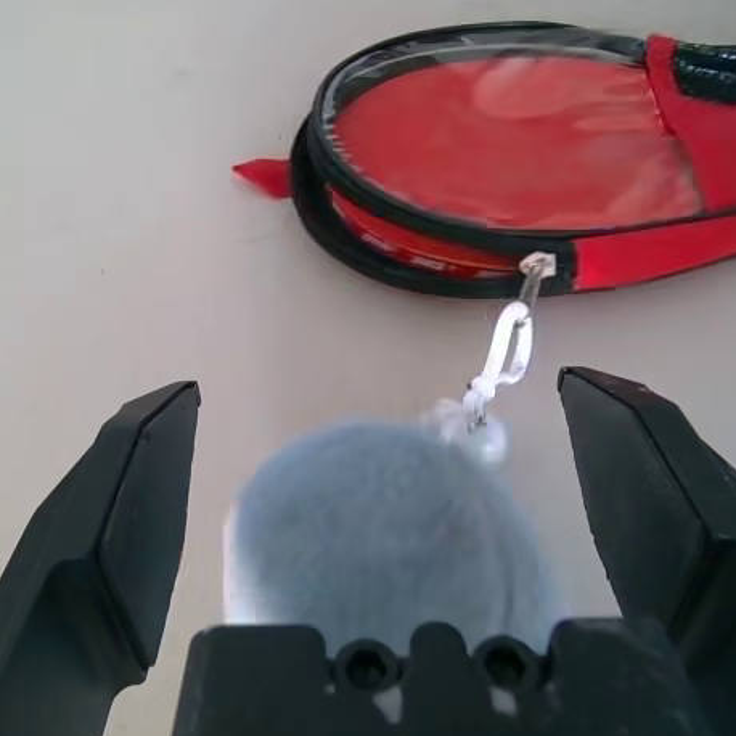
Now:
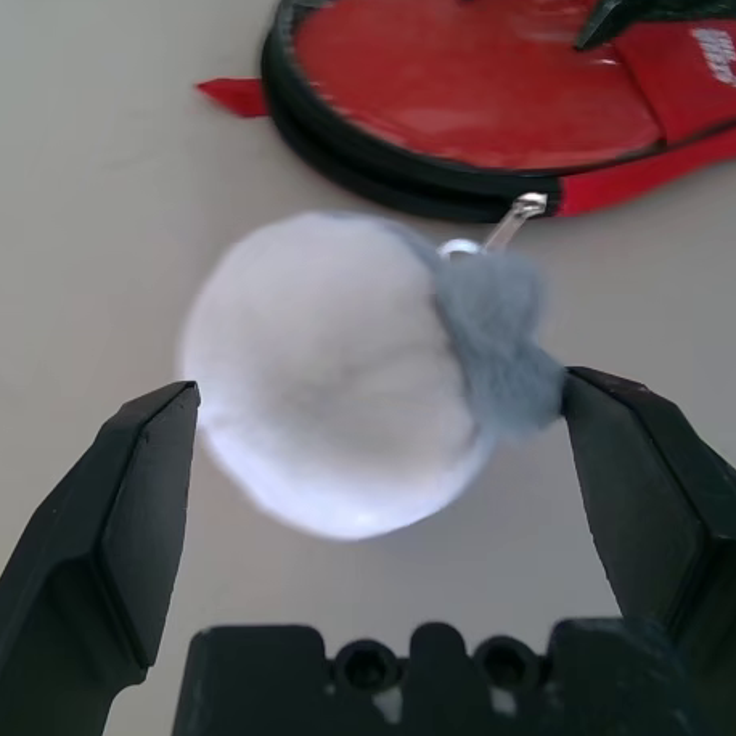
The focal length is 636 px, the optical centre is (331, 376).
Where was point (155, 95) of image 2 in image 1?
[199, 180]
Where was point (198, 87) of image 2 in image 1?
[234, 169]
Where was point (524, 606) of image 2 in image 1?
hidden
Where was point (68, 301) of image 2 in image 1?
[106, 378]
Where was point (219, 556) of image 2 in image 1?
hidden
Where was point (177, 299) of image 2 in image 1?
[207, 375]
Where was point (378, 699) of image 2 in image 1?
on the gripper
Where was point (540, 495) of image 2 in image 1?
[564, 578]
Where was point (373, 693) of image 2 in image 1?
on the gripper
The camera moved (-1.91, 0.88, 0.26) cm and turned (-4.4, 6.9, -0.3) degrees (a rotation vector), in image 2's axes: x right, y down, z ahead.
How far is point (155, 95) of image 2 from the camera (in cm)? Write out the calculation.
In image 1: (199, 180)
Lens distortion: small
Corrected for the turn = (199, 180) rotated by (4.4, -6.9, 0.3) degrees = (113, 116)
Disparity in x = 113 - 155 = -42 px
Pixels from centre = 113 - 331 = -218 px
Depth = (focal length * move right - pixels from centre * move ahead) / disparity = (636 * (-1.91) - (-218) * 0.26) / (-42) = (-1214.76 - (-56.68)) / (-42) = -1158.08 / (-42) = 27.6 cm
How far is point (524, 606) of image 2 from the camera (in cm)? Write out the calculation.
In image 1: hidden, so can't triangulate
Depth: about 17.7 cm
